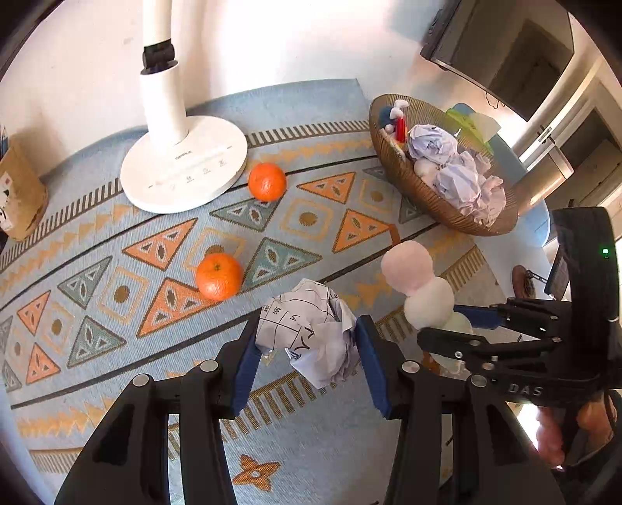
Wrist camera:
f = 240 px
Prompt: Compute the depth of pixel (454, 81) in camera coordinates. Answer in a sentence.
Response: The estimated depth of pixel (454, 81) from the camera is 42.0 cm.

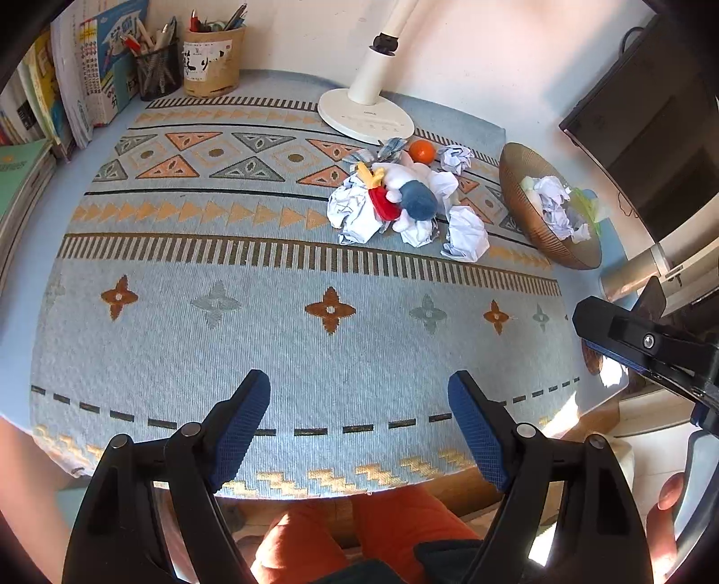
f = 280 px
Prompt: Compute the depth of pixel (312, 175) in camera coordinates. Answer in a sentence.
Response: The estimated depth of pixel (312, 175) from the camera is 29.6 cm.

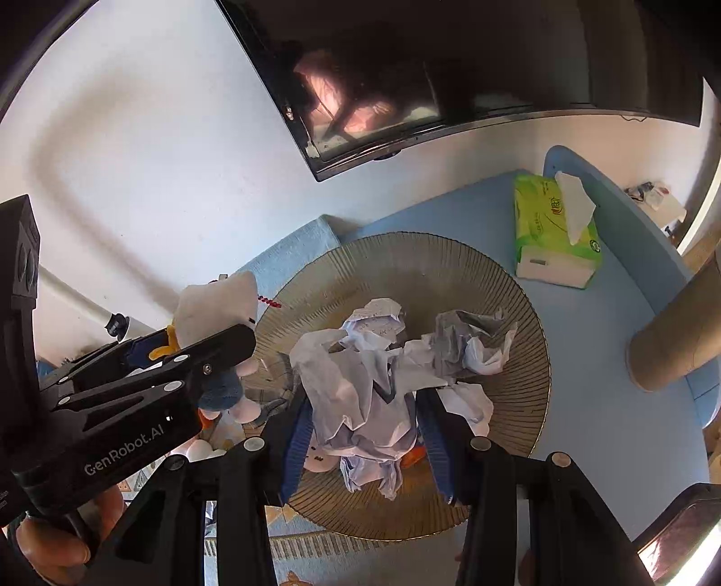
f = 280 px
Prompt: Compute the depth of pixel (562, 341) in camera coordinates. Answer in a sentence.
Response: The estimated depth of pixel (562, 341) from the camera is 23.7 cm.

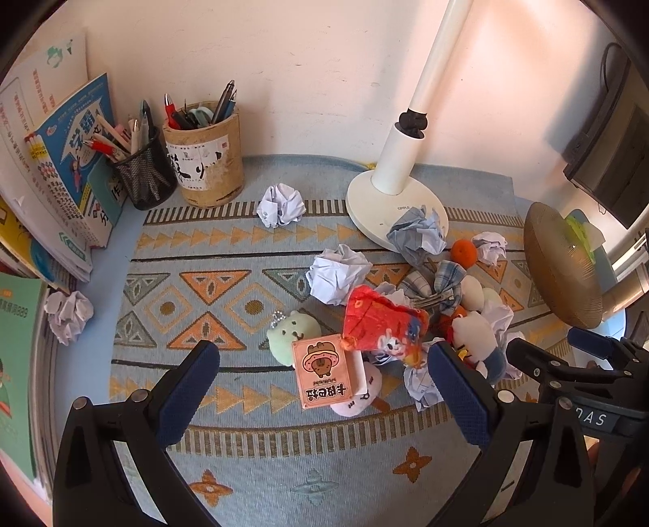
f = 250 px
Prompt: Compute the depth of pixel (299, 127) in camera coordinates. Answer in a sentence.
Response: The estimated depth of pixel (299, 127) from the camera is 32.0 cm.

